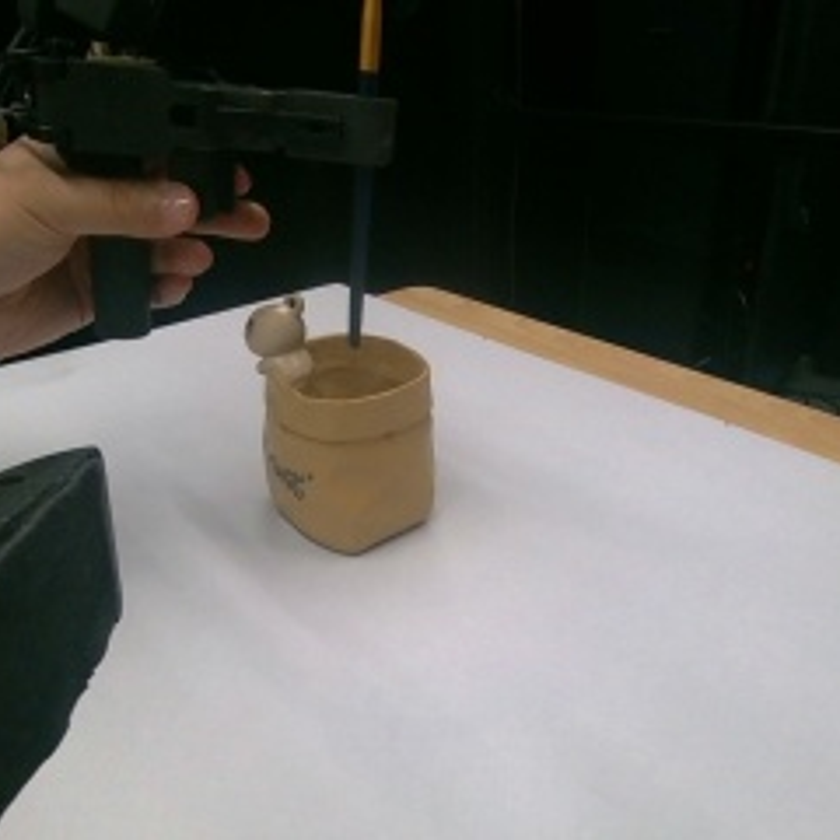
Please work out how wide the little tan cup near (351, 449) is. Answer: 77 mm.
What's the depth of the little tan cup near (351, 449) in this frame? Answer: 316 mm.
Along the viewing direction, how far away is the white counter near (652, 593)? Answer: 313 mm.
